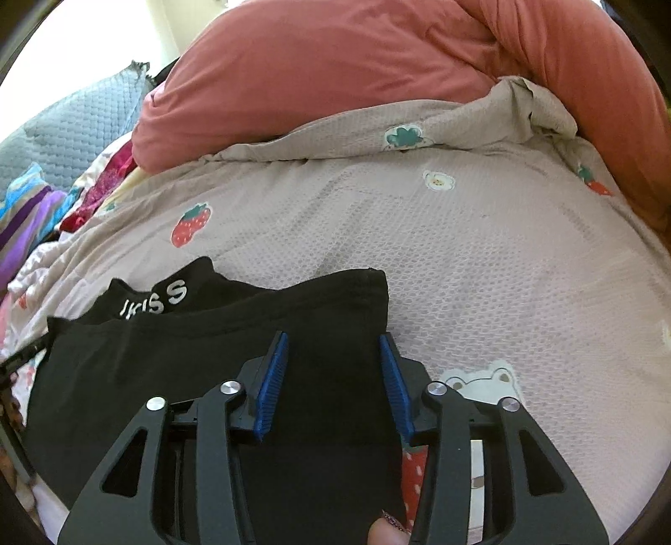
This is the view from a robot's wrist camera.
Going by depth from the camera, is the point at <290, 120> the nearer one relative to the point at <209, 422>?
Nope.
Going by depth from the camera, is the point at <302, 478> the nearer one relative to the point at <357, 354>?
Yep.
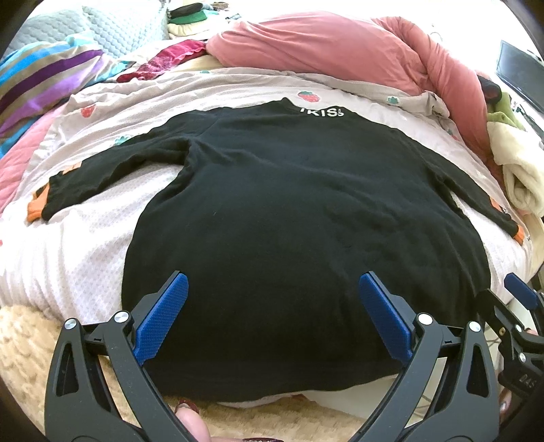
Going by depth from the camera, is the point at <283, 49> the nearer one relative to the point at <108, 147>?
Nope.
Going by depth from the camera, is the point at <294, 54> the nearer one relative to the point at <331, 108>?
Nope.
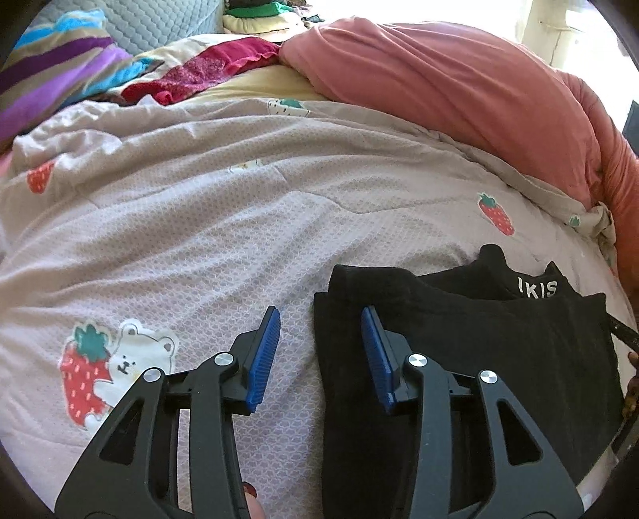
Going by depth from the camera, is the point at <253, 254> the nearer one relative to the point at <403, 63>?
Yep.
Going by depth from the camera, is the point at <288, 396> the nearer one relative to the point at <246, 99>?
Yep.
